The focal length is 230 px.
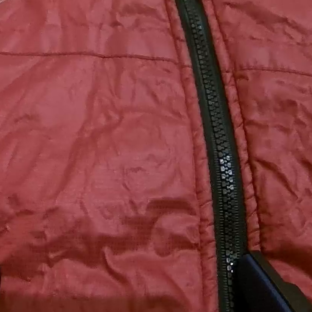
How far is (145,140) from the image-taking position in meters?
0.12

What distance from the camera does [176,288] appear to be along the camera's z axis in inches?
3.81

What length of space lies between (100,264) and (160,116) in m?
0.08

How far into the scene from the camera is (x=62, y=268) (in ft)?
0.31

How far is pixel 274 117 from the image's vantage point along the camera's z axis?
0.12m

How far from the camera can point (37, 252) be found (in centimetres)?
9.5

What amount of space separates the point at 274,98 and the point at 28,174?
0.14m

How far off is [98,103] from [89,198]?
5.1 cm

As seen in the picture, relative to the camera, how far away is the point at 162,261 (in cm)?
10.0

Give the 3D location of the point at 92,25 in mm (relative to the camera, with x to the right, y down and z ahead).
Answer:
(-38, -85, 137)

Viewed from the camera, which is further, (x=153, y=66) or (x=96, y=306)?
(x=153, y=66)

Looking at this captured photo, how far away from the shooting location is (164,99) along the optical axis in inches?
5.00

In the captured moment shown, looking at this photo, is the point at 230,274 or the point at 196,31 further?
the point at 196,31

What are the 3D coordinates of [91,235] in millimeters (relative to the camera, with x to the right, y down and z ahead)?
(-27, 35, 99)

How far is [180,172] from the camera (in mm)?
112

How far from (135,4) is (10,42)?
9.0 cm
